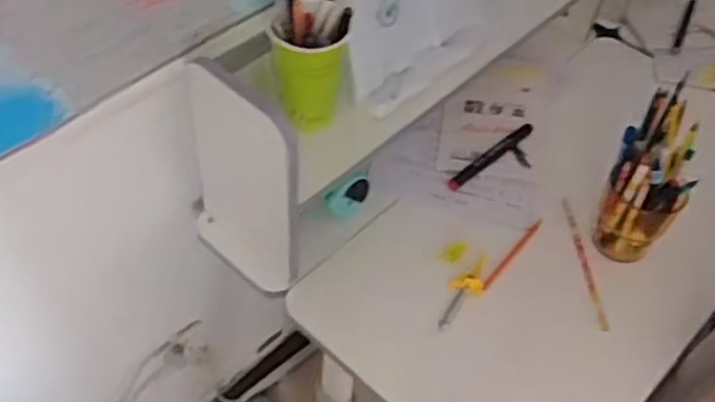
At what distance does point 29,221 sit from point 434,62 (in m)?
0.56

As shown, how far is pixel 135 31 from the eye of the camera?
0.72m

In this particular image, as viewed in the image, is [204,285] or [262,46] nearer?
[262,46]

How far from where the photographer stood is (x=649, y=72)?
1.19 m

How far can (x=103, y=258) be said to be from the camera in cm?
107.0

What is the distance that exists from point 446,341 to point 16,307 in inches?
23.96

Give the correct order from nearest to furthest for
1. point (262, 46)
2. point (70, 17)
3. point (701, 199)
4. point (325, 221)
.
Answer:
point (70, 17)
point (262, 46)
point (325, 221)
point (701, 199)

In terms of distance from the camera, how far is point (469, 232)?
0.94 metres

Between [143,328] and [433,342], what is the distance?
52.0 cm

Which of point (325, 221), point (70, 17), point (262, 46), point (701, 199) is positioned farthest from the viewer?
point (701, 199)

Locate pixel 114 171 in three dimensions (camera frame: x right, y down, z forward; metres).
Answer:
(-0.314, -0.038, 0.986)

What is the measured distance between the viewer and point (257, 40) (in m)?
0.80

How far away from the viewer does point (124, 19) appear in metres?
0.71

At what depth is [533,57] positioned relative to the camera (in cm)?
111.1

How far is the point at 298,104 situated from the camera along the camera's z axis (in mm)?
830

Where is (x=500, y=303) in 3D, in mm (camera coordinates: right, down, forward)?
(162, 116, 894)

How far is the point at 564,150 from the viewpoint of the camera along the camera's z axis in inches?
40.87

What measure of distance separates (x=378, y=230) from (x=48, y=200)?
42.7cm

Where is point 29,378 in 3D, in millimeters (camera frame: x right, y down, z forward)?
(-488, 264, 1128)

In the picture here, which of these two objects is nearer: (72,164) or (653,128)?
(653,128)

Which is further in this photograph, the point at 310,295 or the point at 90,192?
the point at 90,192

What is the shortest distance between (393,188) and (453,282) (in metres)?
0.14

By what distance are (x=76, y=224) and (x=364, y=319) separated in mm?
432
